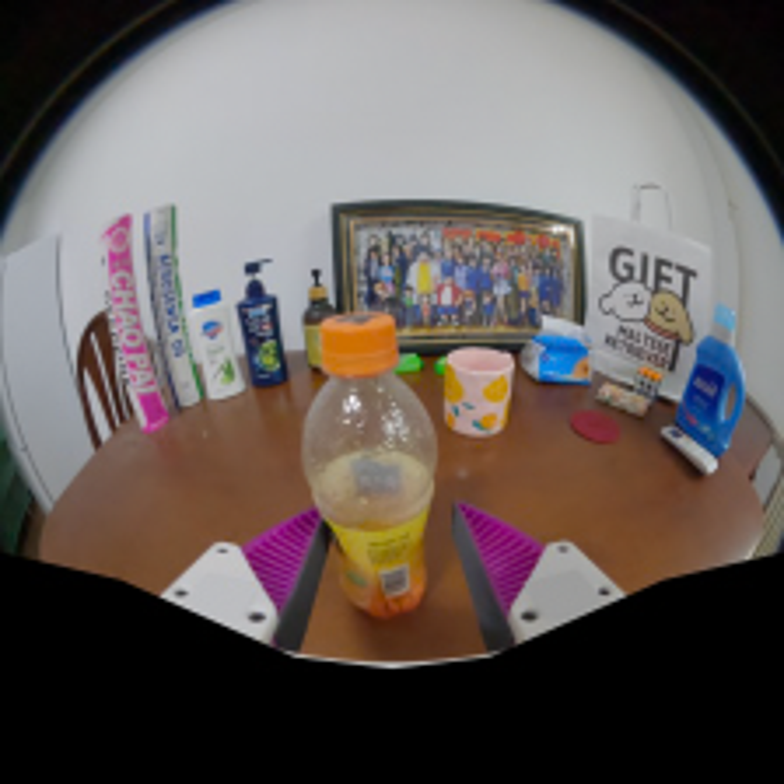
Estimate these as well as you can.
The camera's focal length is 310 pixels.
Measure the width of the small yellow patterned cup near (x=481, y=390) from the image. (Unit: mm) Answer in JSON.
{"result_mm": 82}

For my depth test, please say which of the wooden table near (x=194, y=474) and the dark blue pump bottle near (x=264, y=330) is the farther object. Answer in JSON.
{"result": "dark blue pump bottle"}

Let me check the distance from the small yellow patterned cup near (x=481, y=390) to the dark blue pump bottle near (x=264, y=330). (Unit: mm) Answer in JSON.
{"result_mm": 393}

